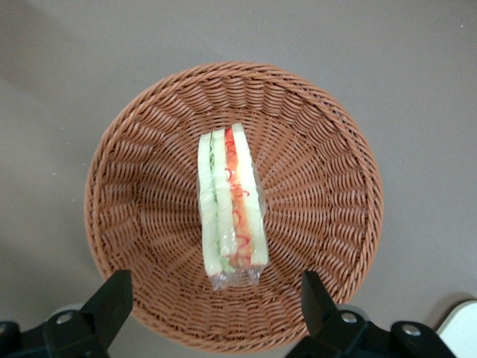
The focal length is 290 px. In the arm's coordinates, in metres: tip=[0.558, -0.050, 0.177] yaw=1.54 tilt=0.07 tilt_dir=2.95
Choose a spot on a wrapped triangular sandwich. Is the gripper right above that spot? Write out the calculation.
Wrapped triangular sandwich: pixel (231, 206)
Spot straight below the gripper: (222, 249)
Gap right in the picture: about 0.006 m
Gap up in the picture: about 0.028 m
Picture right, in the arm's axes = (cos(yaw), sin(yaw)) = (cos(1.54), sin(1.54)) = (0.031, 1.000)
Picture up, in the arm's axes = (-sin(yaw), cos(yaw)) = (-1.000, 0.031)
Move = gap right * picture right + gap up * picture up = 0.006 * (0.031, 1.000) + 0.028 * (-1.000, 0.031) = (-0.028, 0.007) m
Goal = tip + move = (0.558, -0.050) + (-0.028, 0.007) = (0.530, -0.043) m
Length of the move = sqrt((-0.028)^2 + 0.007^2) = 0.029 m
Lined up (within 0.02 m)? 0.029 >= 0.02, so no
